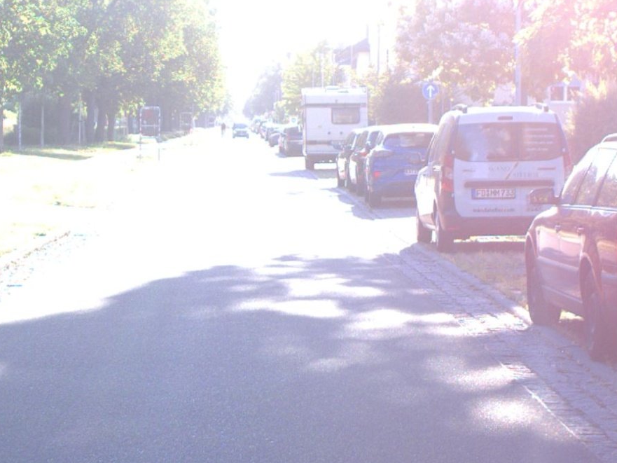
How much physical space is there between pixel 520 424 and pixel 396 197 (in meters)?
32.1

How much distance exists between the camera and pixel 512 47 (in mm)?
61813

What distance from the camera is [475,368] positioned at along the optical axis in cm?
1571

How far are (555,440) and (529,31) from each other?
167 feet

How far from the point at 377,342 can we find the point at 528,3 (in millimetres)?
46069

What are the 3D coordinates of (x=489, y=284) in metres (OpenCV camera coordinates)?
(1.80, 0.52, 23.95)

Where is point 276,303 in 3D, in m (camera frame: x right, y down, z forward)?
(-0.28, 0.61, 20.59)

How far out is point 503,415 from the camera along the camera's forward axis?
13.3 meters

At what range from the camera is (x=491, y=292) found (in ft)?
74.6

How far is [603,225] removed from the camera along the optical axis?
53.0 ft

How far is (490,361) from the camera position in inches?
638

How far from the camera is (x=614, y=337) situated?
1574 centimetres

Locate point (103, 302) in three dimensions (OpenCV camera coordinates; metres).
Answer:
(-1.78, 0.61, 20.85)

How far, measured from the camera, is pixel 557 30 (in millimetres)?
53964

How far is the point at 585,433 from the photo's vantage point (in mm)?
12690

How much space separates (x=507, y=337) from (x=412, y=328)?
869 mm
